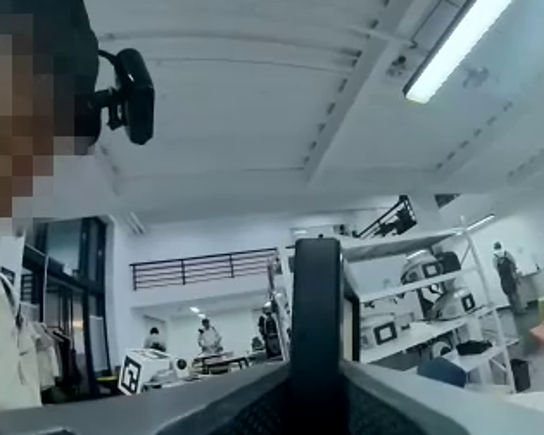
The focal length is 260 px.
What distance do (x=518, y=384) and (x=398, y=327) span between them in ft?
5.335

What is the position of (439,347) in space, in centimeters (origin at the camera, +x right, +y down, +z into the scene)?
(186.7, 149.2, 236.8)

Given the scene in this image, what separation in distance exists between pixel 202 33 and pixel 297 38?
56.3 cm

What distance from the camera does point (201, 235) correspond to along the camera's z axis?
26.352ft

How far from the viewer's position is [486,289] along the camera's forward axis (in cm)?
197.2

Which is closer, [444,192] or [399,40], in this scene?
[399,40]

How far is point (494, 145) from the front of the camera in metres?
2.724

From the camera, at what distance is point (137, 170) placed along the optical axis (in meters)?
2.428

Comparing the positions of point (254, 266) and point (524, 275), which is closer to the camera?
point (524, 275)

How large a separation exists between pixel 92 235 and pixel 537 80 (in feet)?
28.846

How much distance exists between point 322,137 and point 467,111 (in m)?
1.568

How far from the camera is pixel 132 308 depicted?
7251mm

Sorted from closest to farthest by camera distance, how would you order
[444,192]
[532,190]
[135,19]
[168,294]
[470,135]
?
1. [135,19]
2. [470,135]
3. [444,192]
4. [532,190]
5. [168,294]

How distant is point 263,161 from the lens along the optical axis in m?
2.627

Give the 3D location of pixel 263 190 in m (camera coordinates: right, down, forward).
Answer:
(-0.092, -0.276, 2.708)

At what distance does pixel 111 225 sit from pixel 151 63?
700.6 cm

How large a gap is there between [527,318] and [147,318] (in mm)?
9831

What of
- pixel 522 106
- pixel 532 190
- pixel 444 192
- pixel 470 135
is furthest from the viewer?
pixel 532 190

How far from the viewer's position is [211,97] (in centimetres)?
182.9

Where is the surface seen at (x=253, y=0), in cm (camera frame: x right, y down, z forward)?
(-14.5, -117.3, 122.3)

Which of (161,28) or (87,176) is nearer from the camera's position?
(161,28)

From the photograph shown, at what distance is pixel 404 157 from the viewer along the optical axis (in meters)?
2.867

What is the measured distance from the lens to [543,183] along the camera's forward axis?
350.2 cm
